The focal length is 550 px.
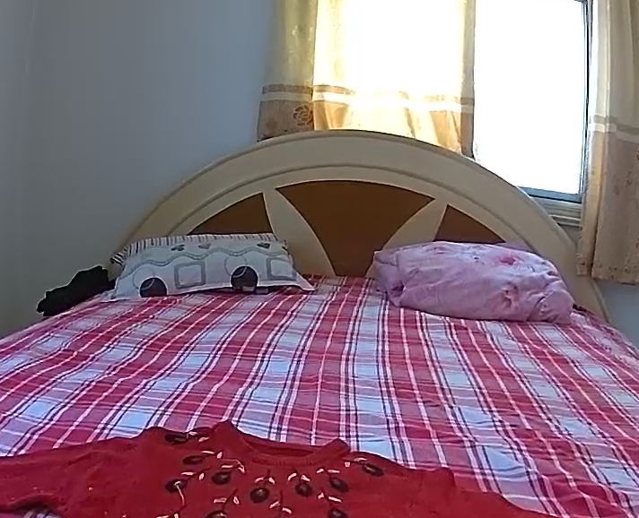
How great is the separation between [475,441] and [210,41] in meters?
1.92

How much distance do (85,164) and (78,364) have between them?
1.49 metres

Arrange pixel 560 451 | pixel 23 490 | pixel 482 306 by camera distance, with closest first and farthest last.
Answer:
1. pixel 23 490
2. pixel 560 451
3. pixel 482 306

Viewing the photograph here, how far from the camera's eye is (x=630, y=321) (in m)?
1.93

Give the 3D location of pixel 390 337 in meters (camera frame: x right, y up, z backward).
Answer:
(0.162, -0.177, -1.236)

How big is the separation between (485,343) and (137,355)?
0.79 metres

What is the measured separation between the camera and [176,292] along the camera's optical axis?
63.08 inches

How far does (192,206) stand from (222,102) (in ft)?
1.43

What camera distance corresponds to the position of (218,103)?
2.12 metres

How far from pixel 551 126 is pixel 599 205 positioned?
387mm

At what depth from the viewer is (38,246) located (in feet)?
7.41

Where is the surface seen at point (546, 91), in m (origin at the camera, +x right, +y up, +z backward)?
(0.889, 0.708, -2.017)

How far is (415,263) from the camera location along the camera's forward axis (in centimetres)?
162.5

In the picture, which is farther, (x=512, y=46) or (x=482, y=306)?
(x=512, y=46)

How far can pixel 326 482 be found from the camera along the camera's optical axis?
57.4 centimetres

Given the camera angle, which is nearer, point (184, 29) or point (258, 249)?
point (258, 249)

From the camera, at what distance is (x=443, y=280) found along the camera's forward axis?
155.0 cm

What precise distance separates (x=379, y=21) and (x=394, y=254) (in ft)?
3.10

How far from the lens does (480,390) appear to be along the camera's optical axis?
91.8cm

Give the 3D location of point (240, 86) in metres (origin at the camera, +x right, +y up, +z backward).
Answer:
(-0.310, 0.698, -2.109)

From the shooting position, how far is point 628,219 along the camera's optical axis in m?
1.84

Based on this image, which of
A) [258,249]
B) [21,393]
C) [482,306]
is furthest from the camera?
[258,249]

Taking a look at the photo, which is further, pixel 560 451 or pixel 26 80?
pixel 26 80
